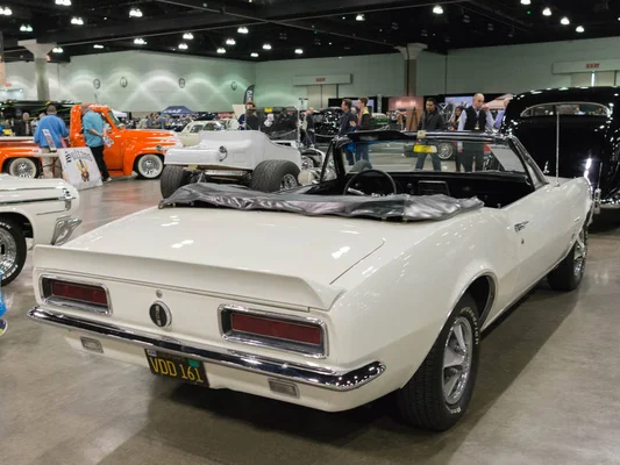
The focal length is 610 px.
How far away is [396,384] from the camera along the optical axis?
232 centimetres

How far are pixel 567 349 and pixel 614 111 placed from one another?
5.18 meters

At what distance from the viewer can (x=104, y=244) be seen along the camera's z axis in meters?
2.71

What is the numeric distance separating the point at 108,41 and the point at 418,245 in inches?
1188

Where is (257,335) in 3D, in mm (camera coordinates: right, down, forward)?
(-191, 375, 2213)

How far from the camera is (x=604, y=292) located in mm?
4877

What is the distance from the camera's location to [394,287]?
2.19 m

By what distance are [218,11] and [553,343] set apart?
17869 millimetres

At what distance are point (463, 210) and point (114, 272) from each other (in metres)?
1.58

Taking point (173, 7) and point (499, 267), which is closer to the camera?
point (499, 267)

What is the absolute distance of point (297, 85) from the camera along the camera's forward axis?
39.3m

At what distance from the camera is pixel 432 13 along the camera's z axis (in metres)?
23.9

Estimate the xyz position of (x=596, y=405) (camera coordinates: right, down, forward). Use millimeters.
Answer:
(1418, 856, 2964)

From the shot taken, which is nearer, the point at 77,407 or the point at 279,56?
the point at 77,407

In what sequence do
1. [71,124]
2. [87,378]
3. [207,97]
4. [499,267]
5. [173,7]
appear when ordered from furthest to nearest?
[207,97] > [173,7] > [71,124] > [87,378] > [499,267]

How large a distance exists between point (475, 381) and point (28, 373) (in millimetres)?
2533

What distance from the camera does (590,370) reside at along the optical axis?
3388 millimetres

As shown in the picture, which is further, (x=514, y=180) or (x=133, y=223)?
(x=514, y=180)

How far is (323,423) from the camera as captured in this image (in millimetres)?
2853

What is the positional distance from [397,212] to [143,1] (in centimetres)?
2108

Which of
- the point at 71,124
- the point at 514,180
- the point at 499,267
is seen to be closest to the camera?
the point at 499,267

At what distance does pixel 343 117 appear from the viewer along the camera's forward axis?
12268 mm

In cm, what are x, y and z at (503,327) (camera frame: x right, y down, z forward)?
(132, 65, 410)
